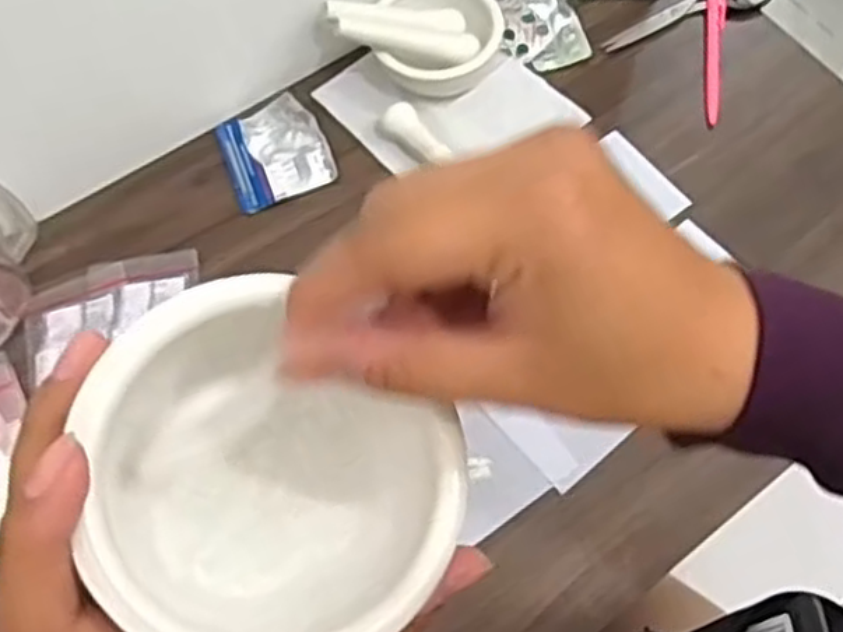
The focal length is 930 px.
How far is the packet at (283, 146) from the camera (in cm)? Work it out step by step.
Edge pixels: (226, 169), (324, 133)
True span ≈ 7.6 cm
Span in the image = √((324 − 226)² + (169 − 133)²) = 104 px
Distance = focal length × true span ÷ span in the image = 930 × 7.6 ÷ 104 = 68.0 cm
